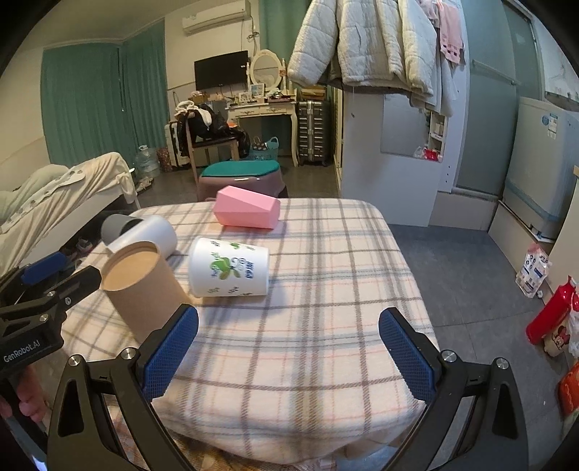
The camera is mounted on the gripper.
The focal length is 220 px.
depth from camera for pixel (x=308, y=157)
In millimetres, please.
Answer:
The camera sees pixel (x=308, y=157) at a depth of 2237 mm.
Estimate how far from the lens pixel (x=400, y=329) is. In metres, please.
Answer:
Measured from the camera, pixel (x=400, y=329) is 0.083 m away.
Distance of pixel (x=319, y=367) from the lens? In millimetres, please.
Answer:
Pixel (x=319, y=367) appears at a camera distance of 177 mm.
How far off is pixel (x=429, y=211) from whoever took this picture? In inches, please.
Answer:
From the viewpoint of this photo, pixel (x=429, y=211) is 47.4 in away.
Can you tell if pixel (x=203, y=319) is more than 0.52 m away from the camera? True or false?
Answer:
False
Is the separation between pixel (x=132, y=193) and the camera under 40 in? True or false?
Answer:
False
